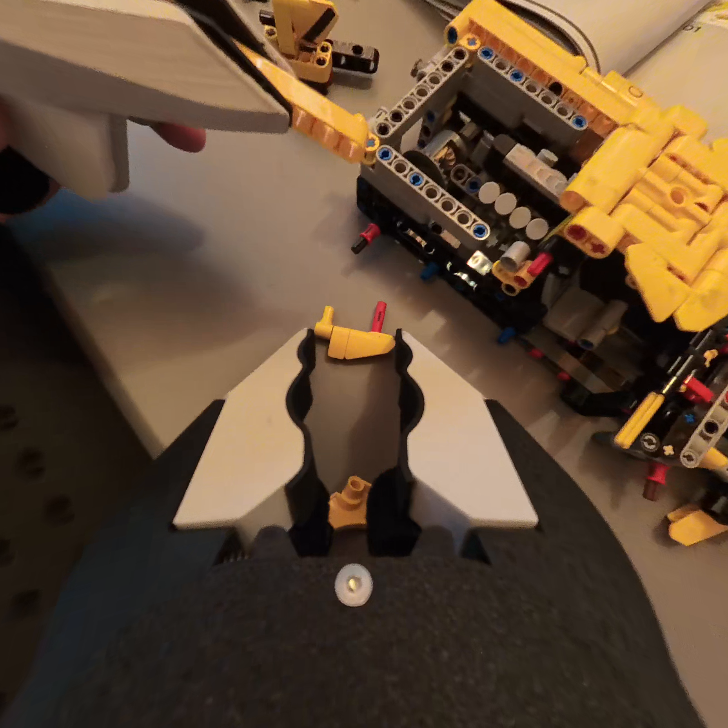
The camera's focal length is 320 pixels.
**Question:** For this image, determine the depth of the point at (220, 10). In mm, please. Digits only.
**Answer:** 74

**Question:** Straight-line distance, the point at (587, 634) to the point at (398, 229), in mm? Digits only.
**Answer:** 153

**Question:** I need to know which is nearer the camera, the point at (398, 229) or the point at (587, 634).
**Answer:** point at (587, 634)

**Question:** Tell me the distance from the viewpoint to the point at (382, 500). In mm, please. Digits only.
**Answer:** 139

